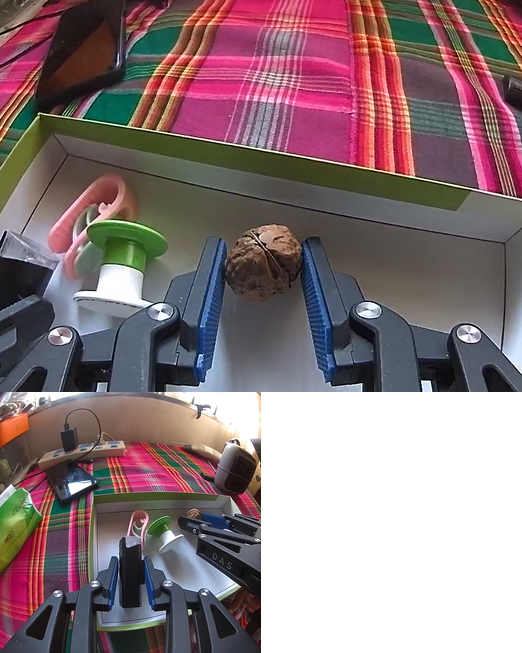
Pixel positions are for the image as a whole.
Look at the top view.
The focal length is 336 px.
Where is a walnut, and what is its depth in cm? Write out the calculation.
Location: (262, 261)
Endpoints: (225, 262), (301, 262)
Apparent size = 301 - 225 = 76 px
True size ≈ 2.5 cm
Depth = focal length * true size / apparent size = 336 * 2.5 / 76 = 11.1 cm
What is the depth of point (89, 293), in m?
0.097
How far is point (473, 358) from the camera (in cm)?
5.5
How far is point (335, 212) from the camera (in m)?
0.138
